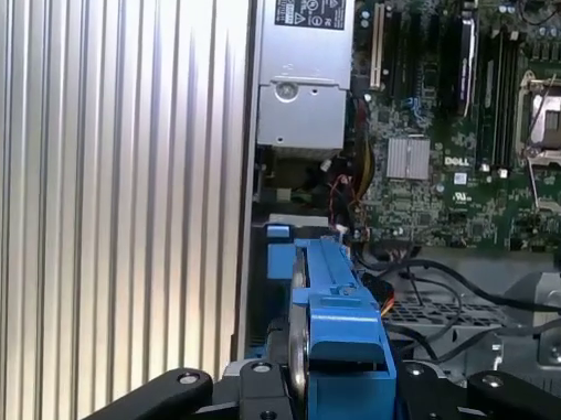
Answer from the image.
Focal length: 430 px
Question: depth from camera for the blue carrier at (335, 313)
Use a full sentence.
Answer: The camera depth at the blue carrier at (335, 313) is 105 millimetres.

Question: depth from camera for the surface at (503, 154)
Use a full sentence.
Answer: The camera depth at the surface at (503, 154) is 452 millimetres.

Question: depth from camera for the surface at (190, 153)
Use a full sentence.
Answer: The camera depth at the surface at (190, 153) is 483 millimetres.

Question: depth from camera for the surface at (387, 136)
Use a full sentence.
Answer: The camera depth at the surface at (387, 136) is 455 millimetres.

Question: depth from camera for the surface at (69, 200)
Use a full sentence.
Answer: The camera depth at the surface at (69, 200) is 486 millimetres.

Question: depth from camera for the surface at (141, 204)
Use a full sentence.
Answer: The camera depth at the surface at (141, 204) is 485 millimetres.

